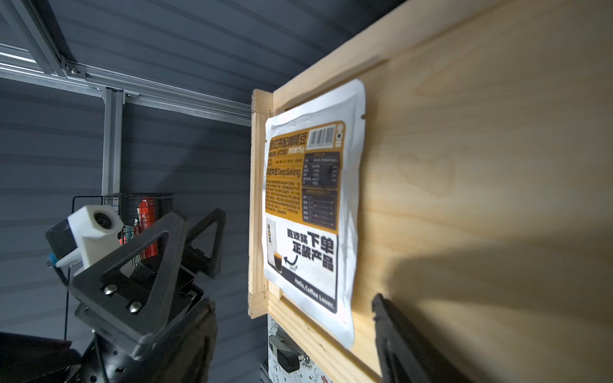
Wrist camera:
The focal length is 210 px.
1. What translation, sideways and vertical only, points the jaws at the yellow-orange-label white coffee pouch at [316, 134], in cm? Roughly is fine. Reply in plain English.
The lateral and vertical move bringing the gripper in line with the yellow-orange-label white coffee pouch is 1 cm right and 6 cm up.
2. Determine if the end effector, advanced 10 cm along its pointing direction, would still be short of the yellow-orange-label white coffee pouch. (Y/N)
N
